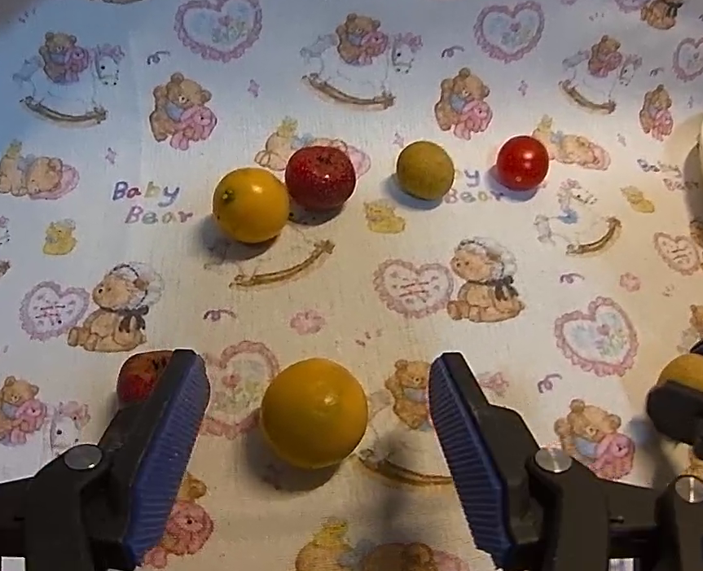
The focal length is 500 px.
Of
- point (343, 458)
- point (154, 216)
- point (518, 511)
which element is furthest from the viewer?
point (154, 216)

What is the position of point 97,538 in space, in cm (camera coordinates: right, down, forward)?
(-3.6, 3.8, 6.0)

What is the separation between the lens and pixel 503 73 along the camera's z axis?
0.219 meters

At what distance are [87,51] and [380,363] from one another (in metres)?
0.173

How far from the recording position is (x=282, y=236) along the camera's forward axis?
0.187m

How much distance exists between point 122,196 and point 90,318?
0.061m

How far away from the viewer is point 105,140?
0.652 ft

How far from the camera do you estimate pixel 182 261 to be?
0.177m

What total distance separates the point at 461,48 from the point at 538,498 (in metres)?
0.196

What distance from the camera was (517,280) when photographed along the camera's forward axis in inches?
7.16

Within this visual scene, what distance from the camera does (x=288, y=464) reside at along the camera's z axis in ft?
0.445

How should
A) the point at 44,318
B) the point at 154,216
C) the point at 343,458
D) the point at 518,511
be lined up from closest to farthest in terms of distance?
the point at 518,511 → the point at 343,458 → the point at 44,318 → the point at 154,216

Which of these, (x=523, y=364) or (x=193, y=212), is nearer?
(x=523, y=364)

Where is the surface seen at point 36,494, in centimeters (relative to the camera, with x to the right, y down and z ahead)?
(-4.8, 3.4, 6.2)

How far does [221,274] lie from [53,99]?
0.116 meters

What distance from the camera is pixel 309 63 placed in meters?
0.201

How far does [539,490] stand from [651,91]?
26.1cm

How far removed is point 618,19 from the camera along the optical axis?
20.1 cm

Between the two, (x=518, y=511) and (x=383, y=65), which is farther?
(x=383, y=65)

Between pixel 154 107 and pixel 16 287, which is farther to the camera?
pixel 154 107

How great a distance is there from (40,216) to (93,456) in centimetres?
15.4

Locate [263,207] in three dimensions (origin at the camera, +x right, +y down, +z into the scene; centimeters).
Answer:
(-3.0, -2.7, 16.9)

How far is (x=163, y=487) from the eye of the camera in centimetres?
8.0
